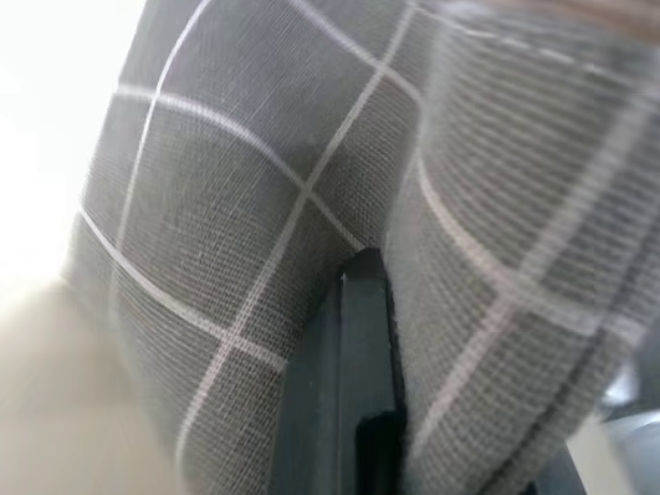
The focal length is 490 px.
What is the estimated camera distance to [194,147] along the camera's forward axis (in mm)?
85

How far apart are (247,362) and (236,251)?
0.018m

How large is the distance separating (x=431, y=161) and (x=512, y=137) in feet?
0.035

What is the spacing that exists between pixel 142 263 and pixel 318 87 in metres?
0.045

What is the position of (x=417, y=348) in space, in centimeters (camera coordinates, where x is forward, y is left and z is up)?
(5.8, -1.1, -1.2)

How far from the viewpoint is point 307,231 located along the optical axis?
87 millimetres

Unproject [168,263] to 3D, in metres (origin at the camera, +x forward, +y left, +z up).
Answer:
(0.084, 0.027, -0.003)

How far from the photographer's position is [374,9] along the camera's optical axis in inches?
3.53

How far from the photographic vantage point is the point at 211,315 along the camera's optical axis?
0.264ft

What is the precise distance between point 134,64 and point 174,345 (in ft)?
0.181

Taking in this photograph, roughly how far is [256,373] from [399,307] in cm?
2.8

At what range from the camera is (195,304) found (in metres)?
0.081

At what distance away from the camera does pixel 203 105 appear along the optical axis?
0.283 feet

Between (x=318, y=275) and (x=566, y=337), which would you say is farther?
(x=318, y=275)

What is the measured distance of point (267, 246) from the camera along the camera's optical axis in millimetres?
83

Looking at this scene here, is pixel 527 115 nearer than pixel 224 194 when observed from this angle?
Yes

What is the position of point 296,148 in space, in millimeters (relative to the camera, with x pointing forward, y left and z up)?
(89, 6, 18)

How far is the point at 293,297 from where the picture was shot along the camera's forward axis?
3.24 inches

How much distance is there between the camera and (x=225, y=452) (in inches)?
3.08
